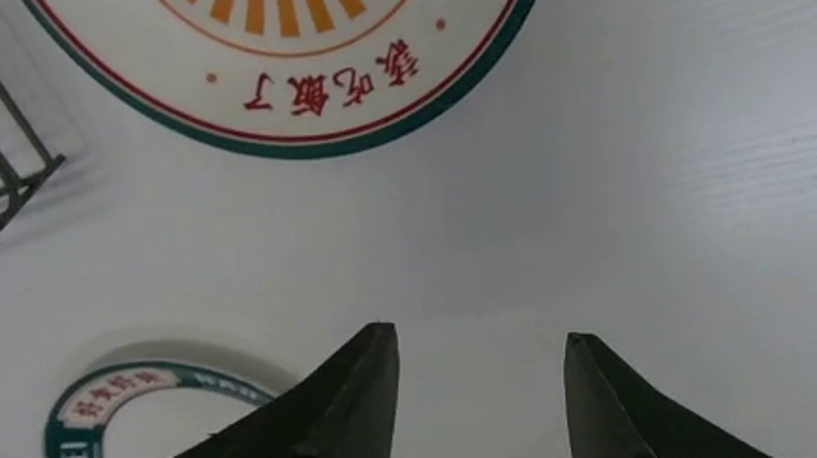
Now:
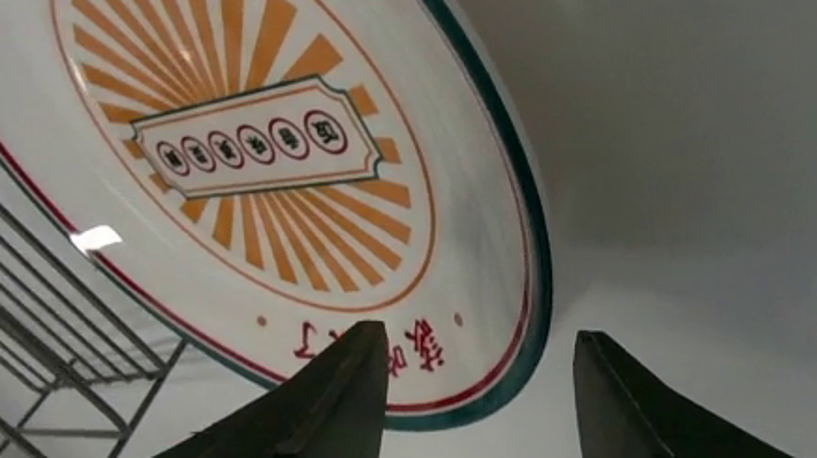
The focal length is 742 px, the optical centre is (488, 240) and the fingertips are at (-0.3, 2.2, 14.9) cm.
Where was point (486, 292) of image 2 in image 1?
out of view
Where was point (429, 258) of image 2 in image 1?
out of view
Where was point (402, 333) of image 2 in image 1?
[373, 60]
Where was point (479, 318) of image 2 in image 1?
[465, 16]
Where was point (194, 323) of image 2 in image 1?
[133, 79]
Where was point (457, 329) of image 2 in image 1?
[438, 33]
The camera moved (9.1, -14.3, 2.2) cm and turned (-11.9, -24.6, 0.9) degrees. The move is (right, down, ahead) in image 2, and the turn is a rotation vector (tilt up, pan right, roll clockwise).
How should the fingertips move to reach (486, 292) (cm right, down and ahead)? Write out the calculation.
Match in image 1: out of view, so can't triangulate
Estimated depth ≈ 18.1 cm
Right of the camera = (x - centre x) × depth / focal length = (486 - 488) × 18.1 / 742 = 0.0 cm
Down from the camera = (y - centre y) × depth / focal length = (292 - 240) × 18.1 / 742 = 1.3 cm
From the fingertips = (right, down, depth) - fingertips = (0.0, 1.3, 18.1) - (-0.3, 2.2, 14.9) = (0.3, -0.9, 3.2) cm
Between the fingers? no
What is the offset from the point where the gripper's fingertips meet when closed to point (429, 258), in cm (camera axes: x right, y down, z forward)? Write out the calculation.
Match in image 1: out of view, so can't triangulate
Estimated depth ≈ 18.9 cm
Right of the camera = (x - centre x) × depth / focal length = (429 - 488) × 18.9 / 742 = -1.5 cm
Down from the camera = (y - centre y) × depth / focal length = (258 - 240) × 18.9 / 742 = 0.5 cm
From the fingertips = (right, down, depth) - fingertips = (-1.5, 0.5, 18.9) - (-0.3, 2.2, 14.9) = (-1.2, -1.7, 4.0) cm
Between the fingers? no
